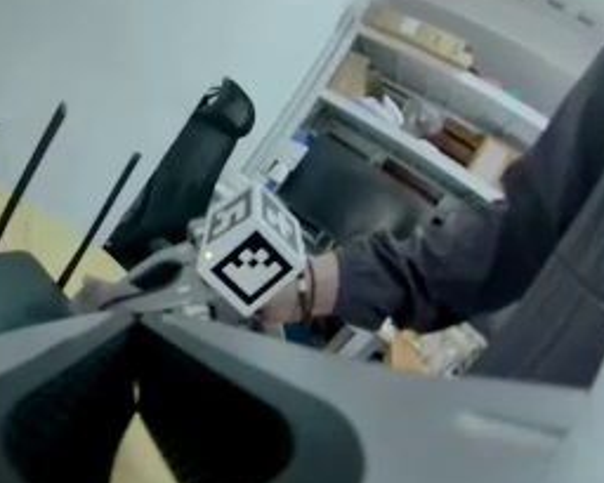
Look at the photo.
1. Could you estimate how far pixel x=192, y=210 is from the camera?
129.2 centimeters
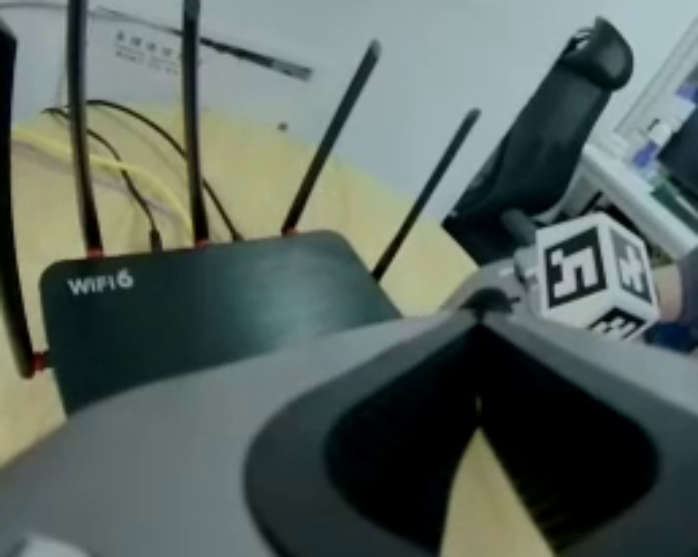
2. Could you estimate how far pixel x=131, y=55 is from the camera?
43.2 centimeters
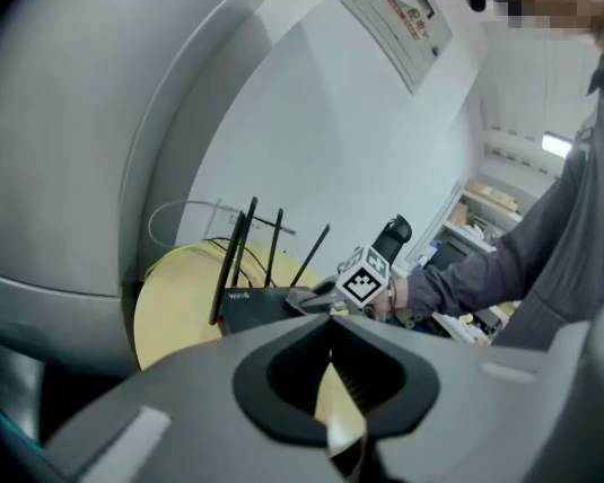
3. Could you estimate how far pixel x=419, y=217 is from the camera?
136.9 centimeters
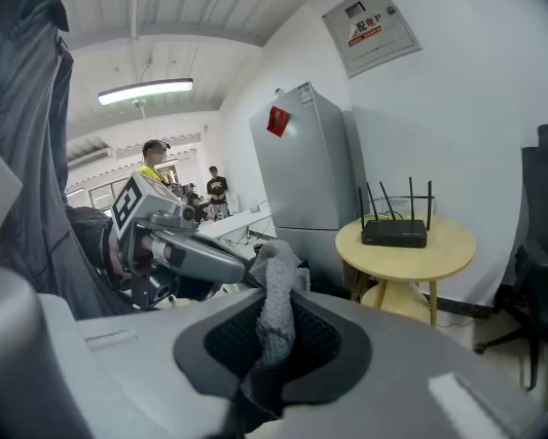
4. Could you estimate how far pixel x=144, y=294 is from the camera?
14.1 centimeters
